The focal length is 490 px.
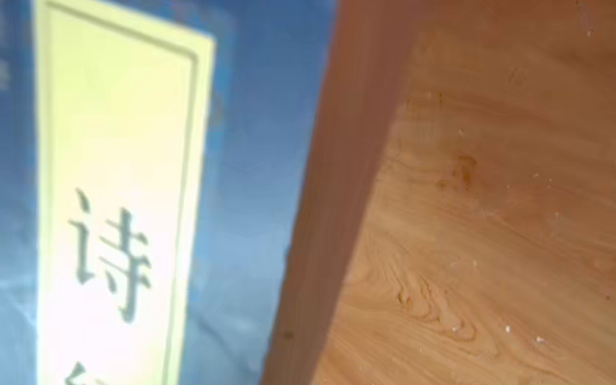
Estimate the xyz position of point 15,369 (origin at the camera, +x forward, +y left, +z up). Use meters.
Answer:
(0.091, 0.055, -0.032)

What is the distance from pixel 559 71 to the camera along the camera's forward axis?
278 millimetres

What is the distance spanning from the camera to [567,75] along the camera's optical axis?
0.896 ft

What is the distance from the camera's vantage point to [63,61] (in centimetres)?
7.6

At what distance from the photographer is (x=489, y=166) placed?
29.6 centimetres

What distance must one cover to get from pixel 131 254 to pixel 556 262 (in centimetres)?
22.7

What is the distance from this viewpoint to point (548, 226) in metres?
0.251

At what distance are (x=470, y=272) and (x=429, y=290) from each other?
0.030 meters

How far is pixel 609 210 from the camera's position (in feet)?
0.753

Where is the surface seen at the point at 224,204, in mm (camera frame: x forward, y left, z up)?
(67, 11, -2)

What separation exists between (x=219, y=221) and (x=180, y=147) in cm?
1.1

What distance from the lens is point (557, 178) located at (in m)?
0.257

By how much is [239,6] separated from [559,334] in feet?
0.745

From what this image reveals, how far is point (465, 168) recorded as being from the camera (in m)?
0.310

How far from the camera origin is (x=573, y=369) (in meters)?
0.217

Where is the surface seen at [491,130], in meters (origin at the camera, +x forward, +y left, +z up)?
(0.303, -0.112, 0.034)

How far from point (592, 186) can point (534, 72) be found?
0.081m
